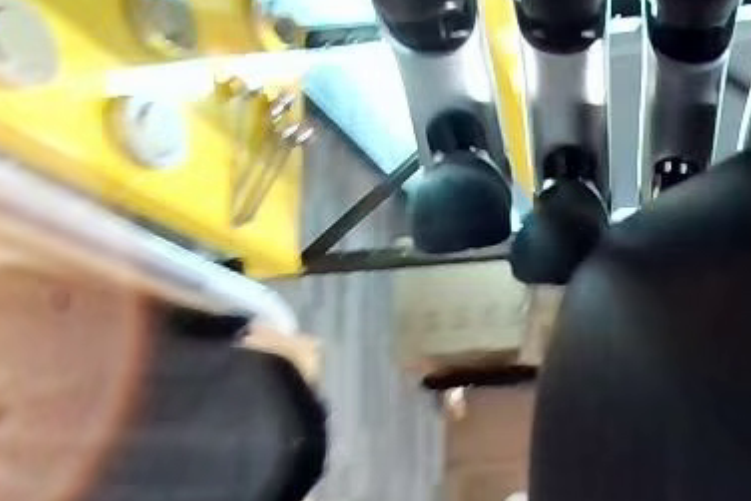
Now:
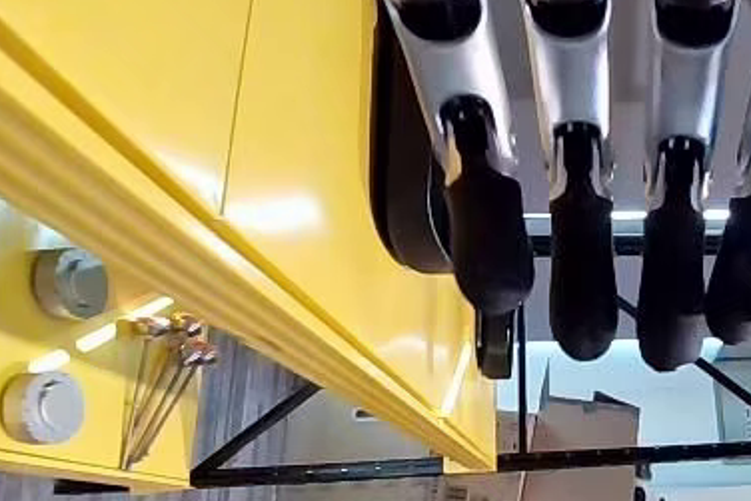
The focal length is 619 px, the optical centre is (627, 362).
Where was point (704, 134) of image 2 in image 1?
moved
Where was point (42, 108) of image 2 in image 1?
out of view
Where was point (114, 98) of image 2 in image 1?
out of view
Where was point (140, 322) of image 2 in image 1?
[232, 81]
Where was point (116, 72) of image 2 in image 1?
out of view
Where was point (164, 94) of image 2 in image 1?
out of view
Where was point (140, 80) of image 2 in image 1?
out of view
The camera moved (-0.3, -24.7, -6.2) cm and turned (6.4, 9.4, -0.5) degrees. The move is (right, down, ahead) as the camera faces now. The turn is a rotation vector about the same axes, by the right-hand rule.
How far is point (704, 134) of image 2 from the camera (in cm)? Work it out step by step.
Same point in image 1: it moved, so can't triangulate
Estimated depth ≈ 13.4 cm
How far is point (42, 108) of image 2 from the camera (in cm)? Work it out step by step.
Same point in image 1: out of view, so can't triangulate
Estimated depth ≈ 17.5 cm
